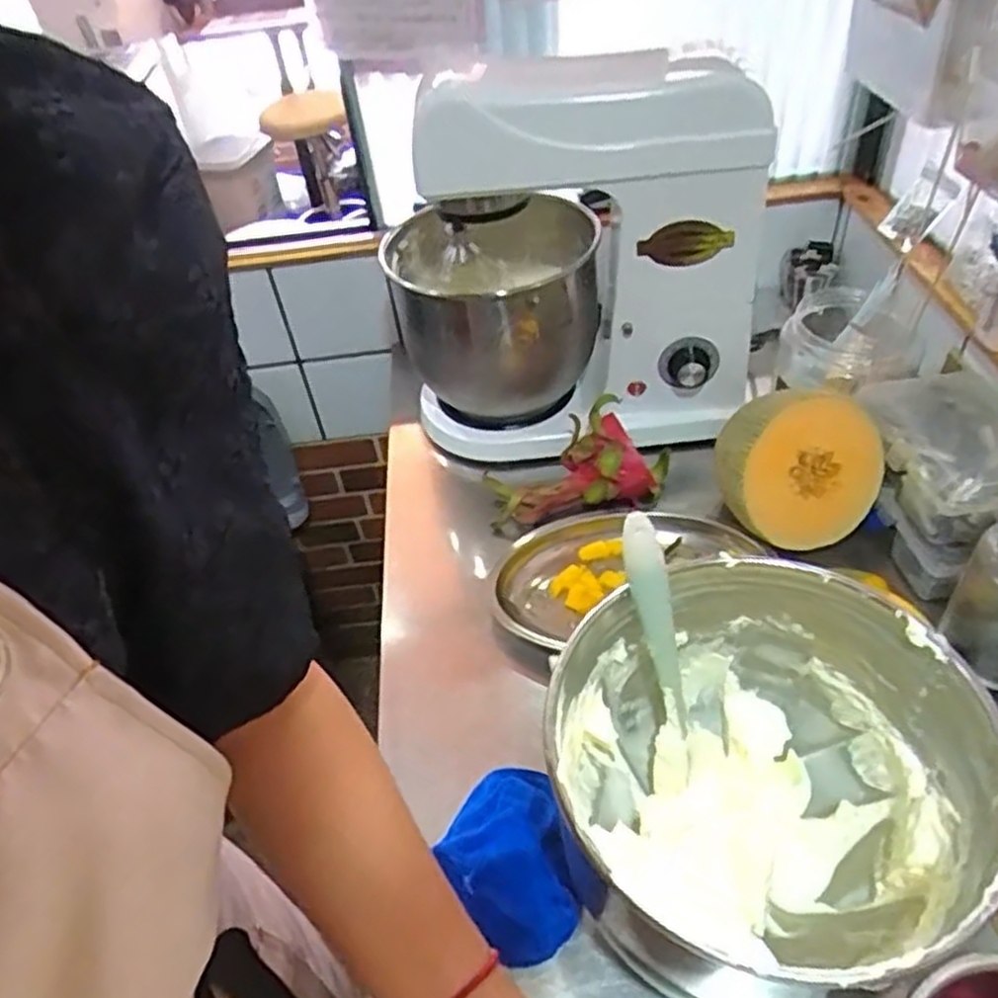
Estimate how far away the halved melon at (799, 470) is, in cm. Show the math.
Edges: (714, 469), (884, 469)
Physical span: about 16.3 cm
Apparent span = 884 - 714 = 170 px
Focal length: about 780 px
Depth = focal length * physical span / apparent span = 780 * 16.3 / 170 = 74.8 cm
